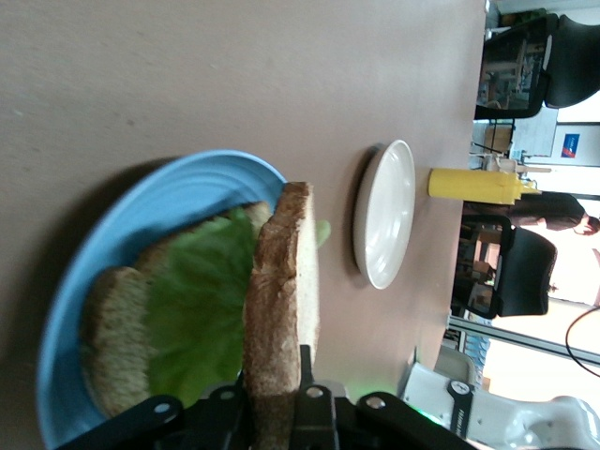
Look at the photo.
<question>What distance separates the spot at column 263, row 135 from the camera (cm)?</question>
<answer>27.3 centimeters</answer>
<question>Which is further into the scene, the spot at column 543, row 61 or the spot at column 462, row 95?</question>
<answer>the spot at column 543, row 61</answer>
<question>At what distance from the camera does the spot at column 156, row 309 appear (cm)?</question>
<answer>17.9 centimeters</answer>
<question>So how far away from us is the spot at column 199, row 46 in this picture (cm)?</question>
<answer>21.0 centimeters</answer>
<question>Depth to the spot at column 157, row 272, please. (Unit: cm)</question>
<answer>18.0 centimeters</answer>
<question>At what distance from the camera does the spot at column 94, row 282 appear (cm)?</question>
<answer>16.6 centimeters</answer>
<question>The spot at column 462, row 95 is how far from the spot at column 199, row 46 (cm)?</question>
<answer>97.3 centimeters</answer>
